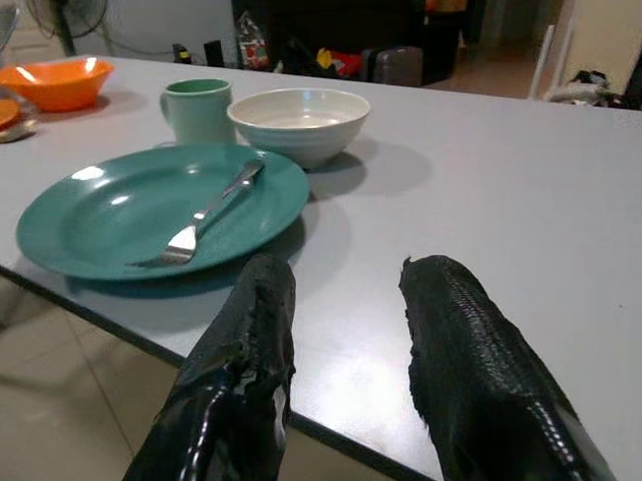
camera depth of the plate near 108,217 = 36 cm
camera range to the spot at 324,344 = 24 cm
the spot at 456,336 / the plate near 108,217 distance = 36 cm
